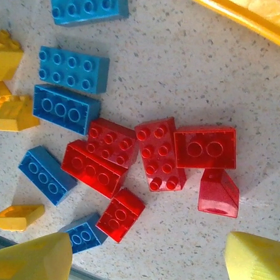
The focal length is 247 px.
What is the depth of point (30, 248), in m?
0.076
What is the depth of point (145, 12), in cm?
20.1
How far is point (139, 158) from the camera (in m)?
0.246
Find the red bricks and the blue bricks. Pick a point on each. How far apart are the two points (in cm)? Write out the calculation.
Red bricks: at (159, 154), depth ≈ 21.6 cm
Blue bricks: at (71, 69), depth ≈ 22.0 cm
Offset across the image ≈ 10.9 cm
Depth offset = 22.0 − 21.6 = 0.4 cm
Straight-line distance = √(offset across the image² + depth offset²) = √(10.9² + 0.4²) = 10.9 cm
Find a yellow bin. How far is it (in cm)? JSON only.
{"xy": [269, 25], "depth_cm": 14.5}
